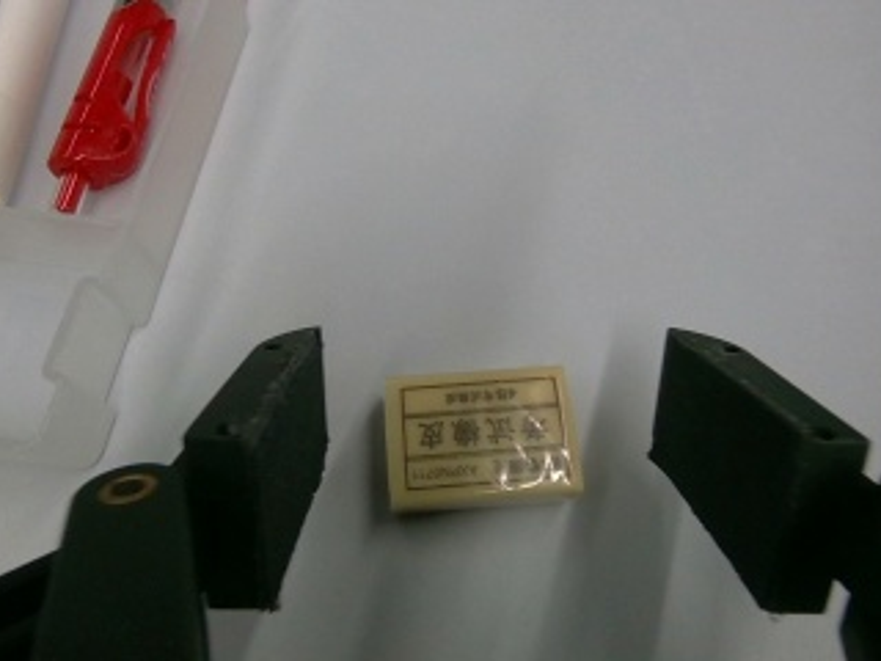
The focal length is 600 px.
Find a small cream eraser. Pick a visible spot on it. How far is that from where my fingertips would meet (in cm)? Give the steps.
Where the fingertips would meet: at (491, 370), depth ≈ 11.4 cm
Small cream eraser: at (485, 439), depth ≈ 10.5 cm
Forward = object depth - fingertip depth = 10.5 - 11.4 = -0.9 cm
Right of the fingertips ≈ -0.2 cm
Down from the fingertips ≈ 1.2 cm
Total distance = √(forward² + right² + down²) = √((-0.9)² + (-0.2)² + 1.2²) = 1.5 cm
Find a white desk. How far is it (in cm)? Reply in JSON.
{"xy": [571, 166], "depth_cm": 14.1}
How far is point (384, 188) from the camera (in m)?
0.138
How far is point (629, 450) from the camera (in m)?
0.115
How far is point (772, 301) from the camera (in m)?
0.128
